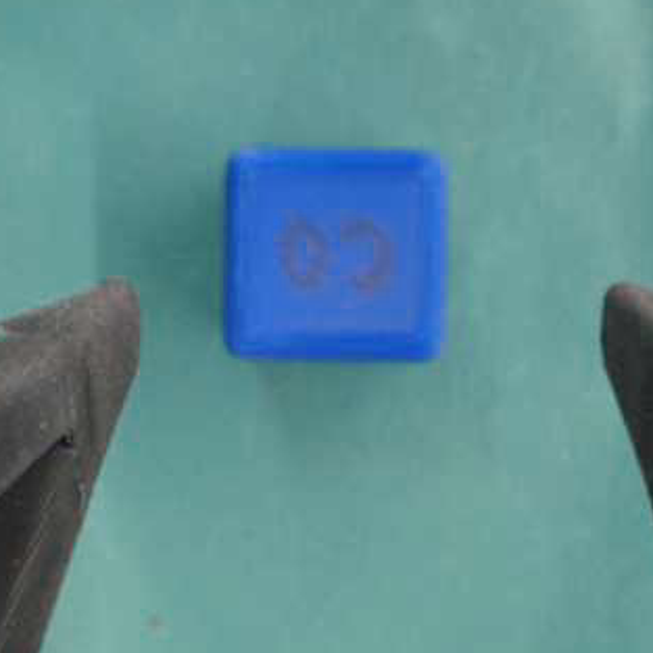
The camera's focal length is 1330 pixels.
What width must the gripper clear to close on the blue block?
1.6 in
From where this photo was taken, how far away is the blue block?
9.5 in
